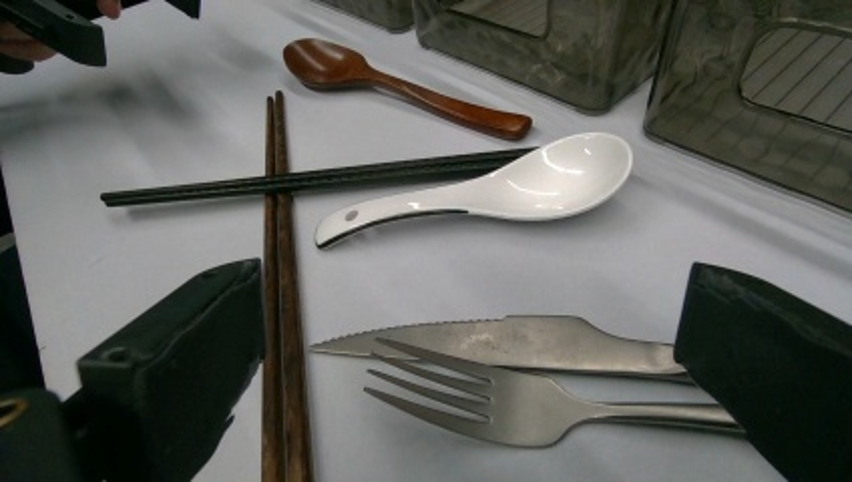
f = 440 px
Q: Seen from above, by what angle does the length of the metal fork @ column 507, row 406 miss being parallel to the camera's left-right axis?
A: approximately 16 deg
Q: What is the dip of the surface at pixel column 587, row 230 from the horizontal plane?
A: approximately 0 deg
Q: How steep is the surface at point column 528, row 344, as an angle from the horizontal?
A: approximately 2 deg
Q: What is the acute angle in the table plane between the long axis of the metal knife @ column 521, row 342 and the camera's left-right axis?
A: approximately 9 deg
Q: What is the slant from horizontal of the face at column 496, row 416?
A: approximately 2 deg
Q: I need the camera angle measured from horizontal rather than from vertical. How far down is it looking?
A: approximately 48 deg
